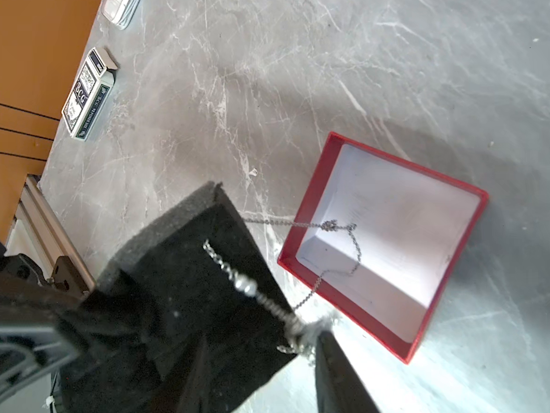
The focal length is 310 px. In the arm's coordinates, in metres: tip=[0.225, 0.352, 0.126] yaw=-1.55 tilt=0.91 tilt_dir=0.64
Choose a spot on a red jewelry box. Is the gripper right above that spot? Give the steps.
Red jewelry box: pixel (415, 212)
Going straight down, the gripper lands at: (295, 335)
Offset right in the image ~ 0.025 m
Offset up in the image ~ 0.046 m
Image right, in the arm's axes = (cos(yaw), sin(yaw)) = (cos(-1.55), sin(-1.55)) = (0.021, -1.000)
Image up, in the arm's axes = (-sin(yaw), cos(yaw)) = (1.000, 0.021)
Move = offset right * image right + offset up * image up = 0.025 * (0.021, -1.000) + 0.046 * (1.000, 0.021) = (0.047, -0.024) m
Goal = tip + move = (0.225, 0.352) + (0.047, -0.024) = (0.272, 0.328) m
Distance to move = sqrt(0.047**2 + (-0.024)**2) = 0.053 m
Lined up (within 0.02 m)? 0.053 >= 0.02, so no
